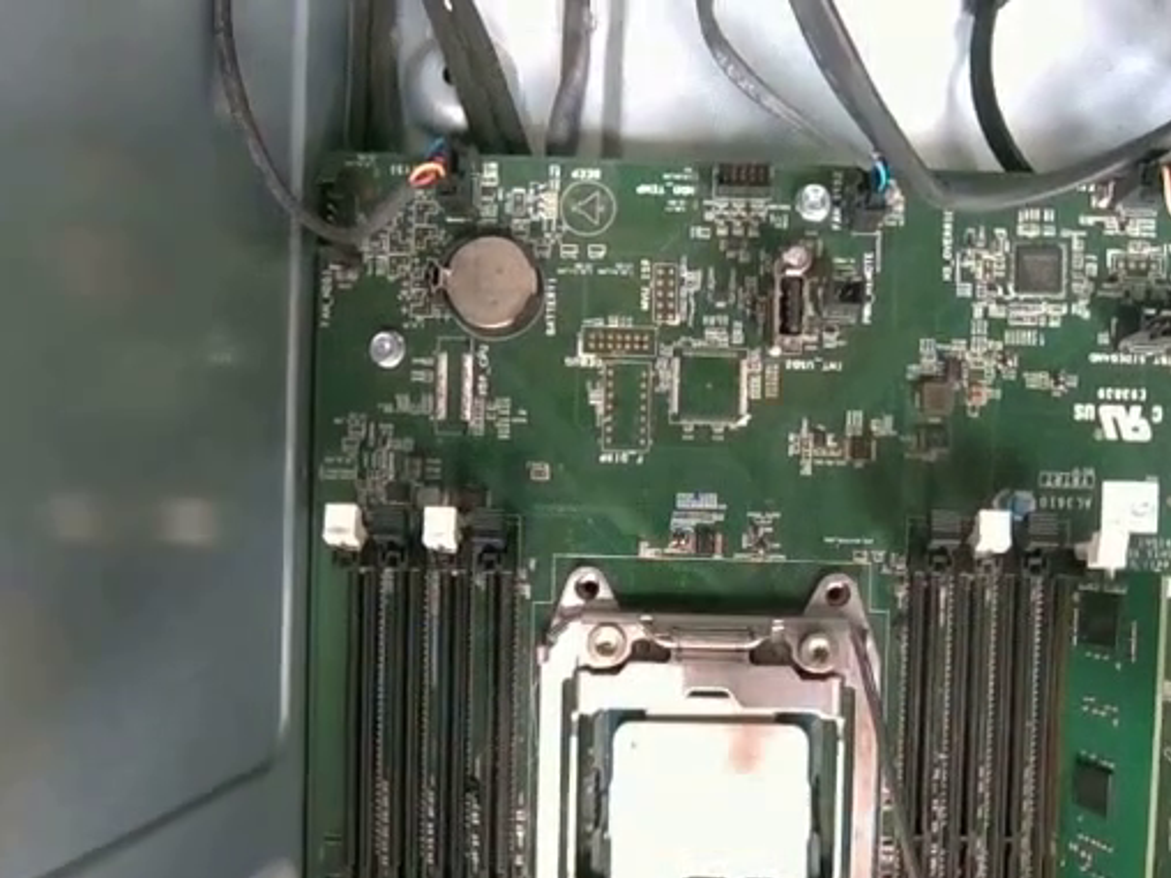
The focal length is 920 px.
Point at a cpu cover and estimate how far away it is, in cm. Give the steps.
Position in the image: (706, 671)
Endpoints: (535, 786), (877, 786)
Size in the image = 877 − 535 = 342 px
Real size ≈ 7.6 cm
Distance from the camera = focal length × real size / size in the image = 920 × 7.6 / 342 = 20.4 cm
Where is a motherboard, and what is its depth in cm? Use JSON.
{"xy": [715, 462], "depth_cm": 20.5}
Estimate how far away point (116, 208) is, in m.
0.135
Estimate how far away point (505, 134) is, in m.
0.214
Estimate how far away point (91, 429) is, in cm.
13.1
